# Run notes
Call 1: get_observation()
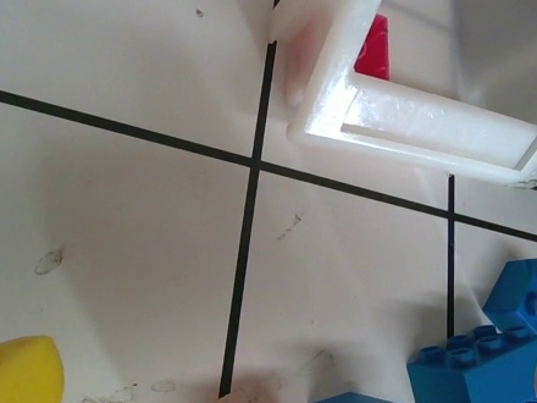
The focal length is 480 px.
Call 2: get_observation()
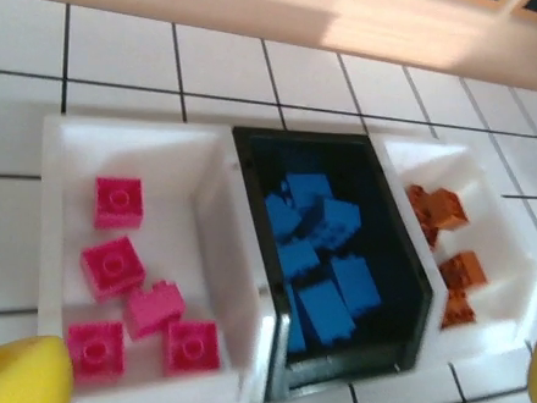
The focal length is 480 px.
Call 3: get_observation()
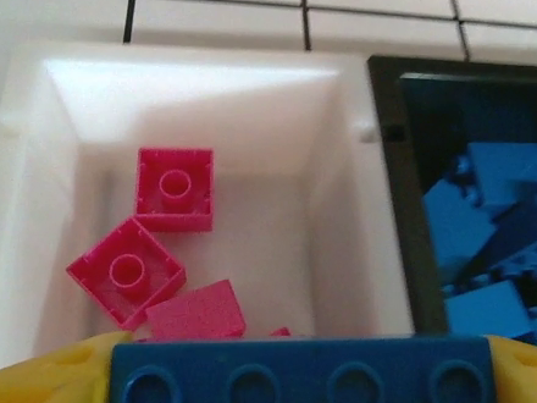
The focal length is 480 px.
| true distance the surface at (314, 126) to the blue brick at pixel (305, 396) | 141 mm |
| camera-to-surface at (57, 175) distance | 171 mm |
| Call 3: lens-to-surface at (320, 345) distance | 71 mm |
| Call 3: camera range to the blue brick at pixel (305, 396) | 70 mm |
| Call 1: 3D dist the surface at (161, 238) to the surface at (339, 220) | 73 mm |
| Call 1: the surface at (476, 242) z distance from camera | 226 mm |
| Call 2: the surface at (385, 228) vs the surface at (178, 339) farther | The surface at (385, 228) |
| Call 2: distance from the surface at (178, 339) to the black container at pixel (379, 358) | 136 mm |
